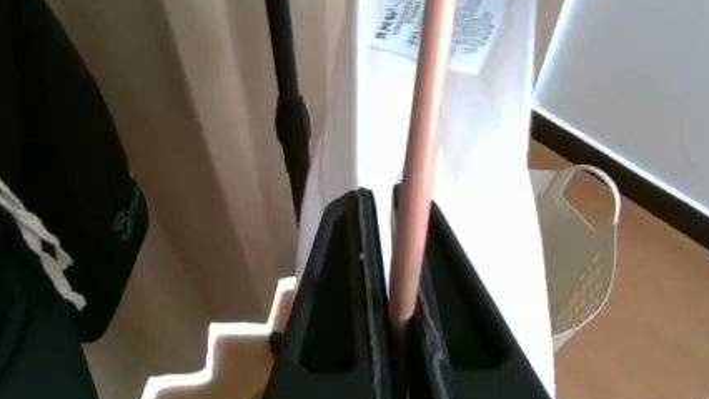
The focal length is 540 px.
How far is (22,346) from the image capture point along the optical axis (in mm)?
417

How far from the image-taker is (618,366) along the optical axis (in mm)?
1187

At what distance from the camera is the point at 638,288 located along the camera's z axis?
52.23 inches

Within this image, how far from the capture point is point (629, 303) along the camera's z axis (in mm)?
1298

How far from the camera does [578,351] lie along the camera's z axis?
1.22m

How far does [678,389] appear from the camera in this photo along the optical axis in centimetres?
114.3

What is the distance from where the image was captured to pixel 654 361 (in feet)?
3.91

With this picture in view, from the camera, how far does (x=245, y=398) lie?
1166 millimetres

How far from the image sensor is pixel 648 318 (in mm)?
1266
